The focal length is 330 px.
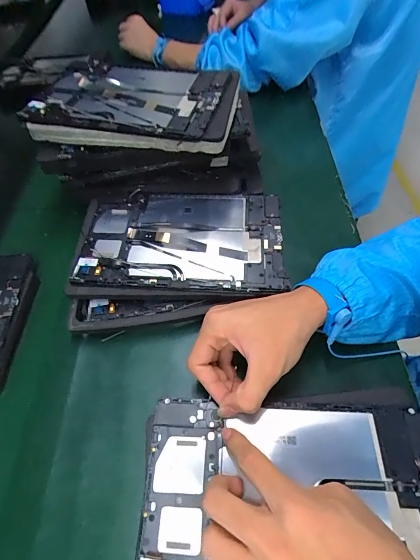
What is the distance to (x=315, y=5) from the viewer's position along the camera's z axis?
54.2 cm

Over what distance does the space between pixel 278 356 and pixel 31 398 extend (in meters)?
0.257

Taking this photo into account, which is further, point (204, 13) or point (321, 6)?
point (204, 13)

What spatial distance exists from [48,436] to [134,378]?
94 millimetres

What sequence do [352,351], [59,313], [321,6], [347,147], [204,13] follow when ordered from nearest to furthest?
1. [352,351]
2. [59,313]
3. [321,6]
4. [347,147]
5. [204,13]

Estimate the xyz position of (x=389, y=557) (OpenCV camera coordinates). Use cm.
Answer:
(10.4, 16.1, 18.9)

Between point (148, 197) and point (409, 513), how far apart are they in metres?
0.421

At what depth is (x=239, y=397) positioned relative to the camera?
274 millimetres

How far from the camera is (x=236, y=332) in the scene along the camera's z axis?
0.291 metres

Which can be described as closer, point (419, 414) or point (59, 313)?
point (419, 414)

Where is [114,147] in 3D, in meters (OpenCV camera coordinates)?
(-0.115, -0.160, 0.392)

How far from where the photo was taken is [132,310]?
0.378m

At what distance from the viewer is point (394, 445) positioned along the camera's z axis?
0.917 ft

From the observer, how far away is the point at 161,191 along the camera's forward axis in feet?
1.460

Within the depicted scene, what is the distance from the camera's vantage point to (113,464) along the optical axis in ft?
1.015

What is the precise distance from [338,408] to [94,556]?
0.788 feet

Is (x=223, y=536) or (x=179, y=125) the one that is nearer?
(x=223, y=536)

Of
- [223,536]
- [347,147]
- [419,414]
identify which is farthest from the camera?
[347,147]

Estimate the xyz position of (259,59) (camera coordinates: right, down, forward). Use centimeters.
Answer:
(8.8, -38.8, 57.3)

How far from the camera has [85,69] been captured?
1.457 feet

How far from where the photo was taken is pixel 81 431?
320 millimetres

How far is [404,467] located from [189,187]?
1.254 ft

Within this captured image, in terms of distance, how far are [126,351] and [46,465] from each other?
0.126 m
